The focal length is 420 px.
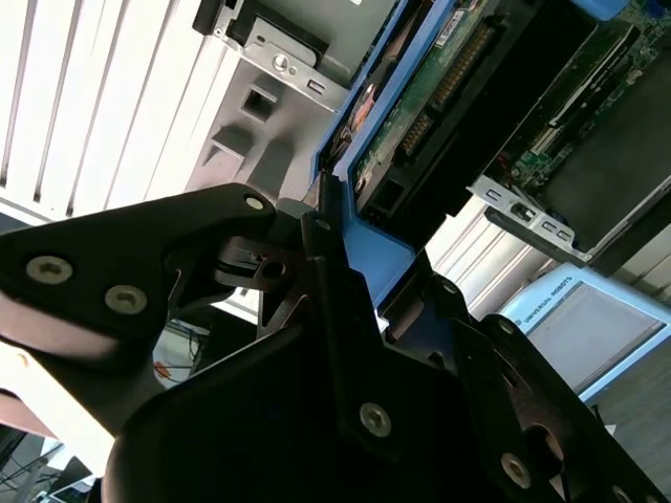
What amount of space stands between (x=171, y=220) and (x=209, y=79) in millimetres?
390

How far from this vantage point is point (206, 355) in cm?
126.7

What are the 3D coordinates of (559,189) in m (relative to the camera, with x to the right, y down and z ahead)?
(0.235, -0.063, 0.430)

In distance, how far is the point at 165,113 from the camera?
44.7cm

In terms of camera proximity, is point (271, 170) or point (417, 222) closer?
point (417, 222)

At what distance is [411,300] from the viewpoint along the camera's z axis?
0.428 feet

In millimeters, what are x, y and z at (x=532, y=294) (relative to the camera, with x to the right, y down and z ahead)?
(242, 56, 505)

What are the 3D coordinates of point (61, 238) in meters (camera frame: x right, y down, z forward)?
(-0.049, -0.002, 0.074)

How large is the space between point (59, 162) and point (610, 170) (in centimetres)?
58.5

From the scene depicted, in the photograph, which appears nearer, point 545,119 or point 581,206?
point 545,119

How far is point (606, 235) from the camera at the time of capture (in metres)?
0.321

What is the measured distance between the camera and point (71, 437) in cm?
6.7

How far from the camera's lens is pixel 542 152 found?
437mm

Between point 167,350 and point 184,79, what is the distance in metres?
1.340

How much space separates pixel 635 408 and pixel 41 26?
238.5 cm

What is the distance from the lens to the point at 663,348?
167.1cm

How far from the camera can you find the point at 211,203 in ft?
0.330

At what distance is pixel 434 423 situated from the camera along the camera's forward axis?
0.077 meters

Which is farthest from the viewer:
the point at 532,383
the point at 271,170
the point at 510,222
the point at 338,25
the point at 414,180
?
the point at 271,170

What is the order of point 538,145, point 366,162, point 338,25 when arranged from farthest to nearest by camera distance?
point 538,145, point 338,25, point 366,162

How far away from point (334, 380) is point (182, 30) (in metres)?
0.437

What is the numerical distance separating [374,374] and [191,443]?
0.032 metres
